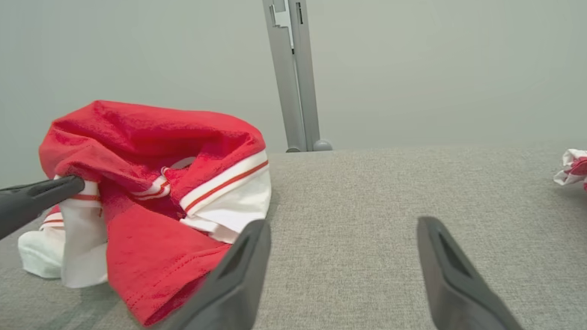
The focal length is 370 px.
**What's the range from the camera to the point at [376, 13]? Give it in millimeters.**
Roughly 656 millimeters.

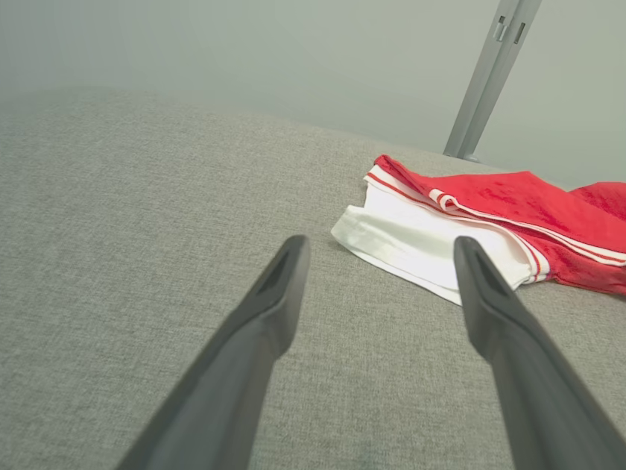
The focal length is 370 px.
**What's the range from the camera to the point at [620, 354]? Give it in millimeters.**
Roughly 201 millimeters.

